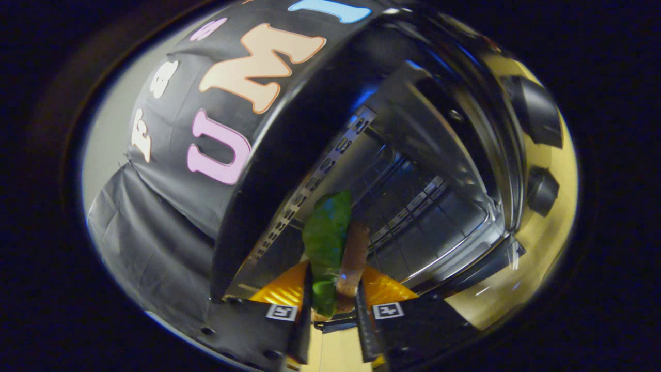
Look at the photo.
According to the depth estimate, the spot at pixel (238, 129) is 463 mm from the camera.
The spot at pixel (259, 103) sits 413 mm from the camera.
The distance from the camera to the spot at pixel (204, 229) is 717 mm.
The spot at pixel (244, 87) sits 368 mm from the camera.
